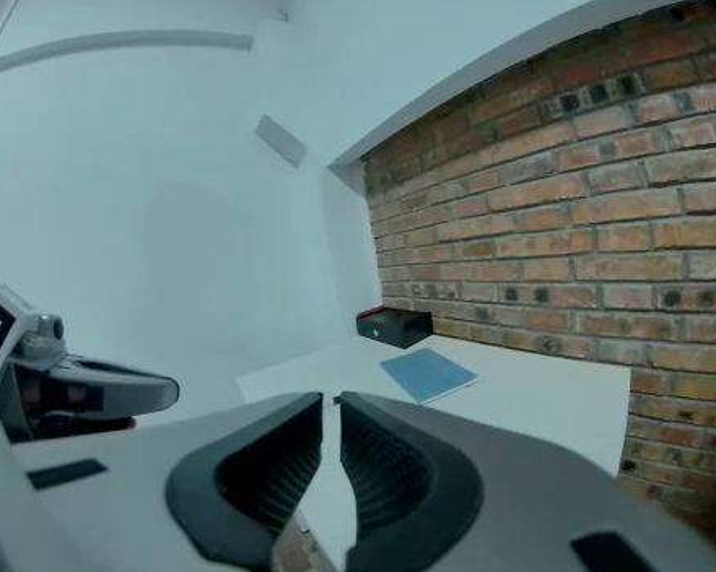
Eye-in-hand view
Q1. Ranking pixel (246,181) and pixel (492,184) by distance from the camera, which comes out farther?
A1. Pixel (246,181)

Q2. Depth-wise, which is further back, pixel (379,314) or pixel (423,143)?
A2. Pixel (379,314)

Q3. Which is the more faraway one, pixel (313,309) or pixel (225,322)?
A3. Pixel (313,309)

